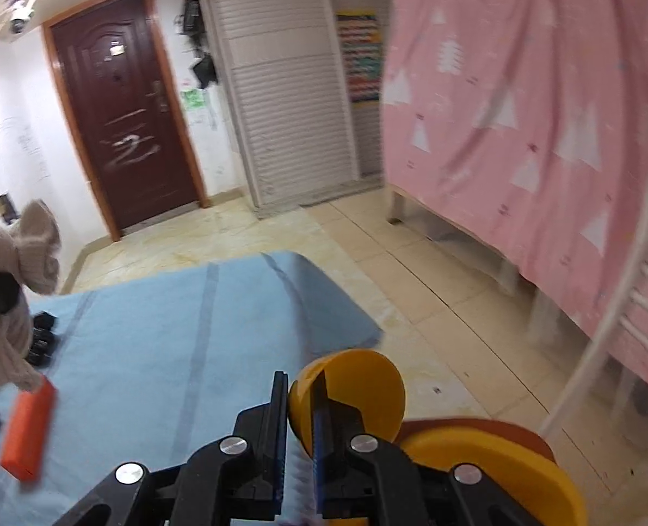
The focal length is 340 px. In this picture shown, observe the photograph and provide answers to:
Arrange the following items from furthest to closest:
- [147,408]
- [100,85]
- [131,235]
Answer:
[131,235] > [100,85] > [147,408]

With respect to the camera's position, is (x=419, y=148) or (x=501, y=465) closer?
(x=501, y=465)

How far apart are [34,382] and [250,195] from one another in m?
2.24

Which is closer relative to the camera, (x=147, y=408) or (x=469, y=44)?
(x=147, y=408)

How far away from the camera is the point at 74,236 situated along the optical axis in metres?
2.19

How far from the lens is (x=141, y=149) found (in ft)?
7.37

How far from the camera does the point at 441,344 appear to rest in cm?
116.0

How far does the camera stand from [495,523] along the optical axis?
0.156ft

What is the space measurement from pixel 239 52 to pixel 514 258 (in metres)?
1.81

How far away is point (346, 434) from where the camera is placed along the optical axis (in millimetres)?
82

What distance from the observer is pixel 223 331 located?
247 mm

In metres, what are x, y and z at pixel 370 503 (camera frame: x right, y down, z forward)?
(0.012, 0.055, 0.062)

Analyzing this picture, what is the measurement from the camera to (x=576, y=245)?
2.760ft

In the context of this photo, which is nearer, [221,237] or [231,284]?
[231,284]

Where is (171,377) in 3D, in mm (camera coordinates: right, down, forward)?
(-109, 81, 212)

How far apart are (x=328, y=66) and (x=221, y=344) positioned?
2.16 meters

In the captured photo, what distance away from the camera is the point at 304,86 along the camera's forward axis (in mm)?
1933

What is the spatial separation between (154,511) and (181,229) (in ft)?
8.34

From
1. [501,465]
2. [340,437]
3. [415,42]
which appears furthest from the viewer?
[415,42]

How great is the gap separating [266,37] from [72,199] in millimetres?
1929

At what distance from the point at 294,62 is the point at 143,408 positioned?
2135 mm

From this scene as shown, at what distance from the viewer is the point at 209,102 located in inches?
88.83

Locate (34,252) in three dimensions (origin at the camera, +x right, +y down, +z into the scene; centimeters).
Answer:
(-13.4, -0.9, 11.2)
